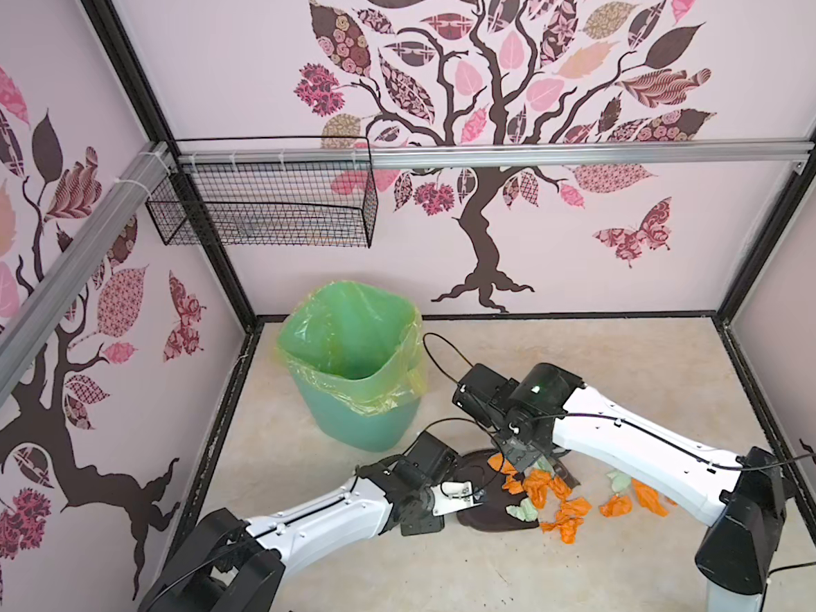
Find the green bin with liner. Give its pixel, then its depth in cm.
(354, 353), 107.5 cm
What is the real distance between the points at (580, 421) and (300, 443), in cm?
67.3
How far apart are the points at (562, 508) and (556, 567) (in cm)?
10.0
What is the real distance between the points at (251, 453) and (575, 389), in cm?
72.4
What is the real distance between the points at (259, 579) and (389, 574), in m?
0.47
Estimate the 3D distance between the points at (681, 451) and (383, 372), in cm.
46.8
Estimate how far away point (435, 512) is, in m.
0.80
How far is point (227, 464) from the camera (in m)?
0.98
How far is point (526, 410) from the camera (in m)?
0.55
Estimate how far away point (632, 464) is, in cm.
51.6
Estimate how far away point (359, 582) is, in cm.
85.3
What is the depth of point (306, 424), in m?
1.04
